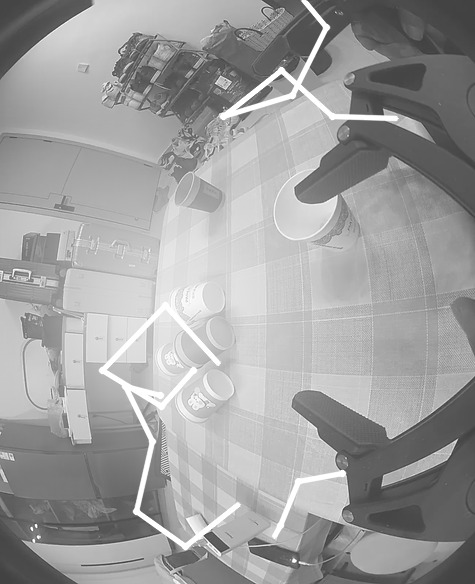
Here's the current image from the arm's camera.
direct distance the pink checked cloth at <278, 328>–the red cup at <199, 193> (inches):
11
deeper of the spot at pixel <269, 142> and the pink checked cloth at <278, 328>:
spot at pixel <269, 142>
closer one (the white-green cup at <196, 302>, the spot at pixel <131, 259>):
white-green cup at <196, 302>
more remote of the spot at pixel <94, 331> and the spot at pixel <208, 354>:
spot at pixel <94, 331>
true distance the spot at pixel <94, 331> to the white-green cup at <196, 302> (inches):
55
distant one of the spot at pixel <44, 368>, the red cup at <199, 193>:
spot at pixel <44, 368>
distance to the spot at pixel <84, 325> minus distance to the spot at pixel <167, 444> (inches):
26
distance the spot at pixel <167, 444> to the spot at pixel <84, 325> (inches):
43
